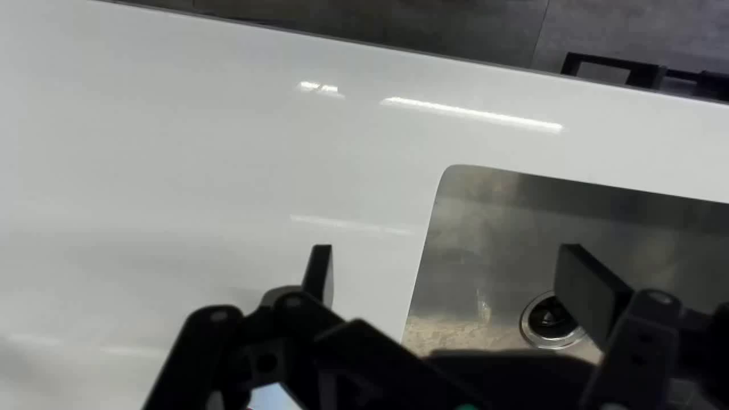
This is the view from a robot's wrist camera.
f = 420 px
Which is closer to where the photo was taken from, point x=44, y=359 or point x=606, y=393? point x=606, y=393
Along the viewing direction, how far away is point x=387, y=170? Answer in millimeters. roughly 370 mm
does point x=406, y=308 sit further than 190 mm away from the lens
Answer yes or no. yes
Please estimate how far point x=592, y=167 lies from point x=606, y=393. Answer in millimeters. roughly 337 mm
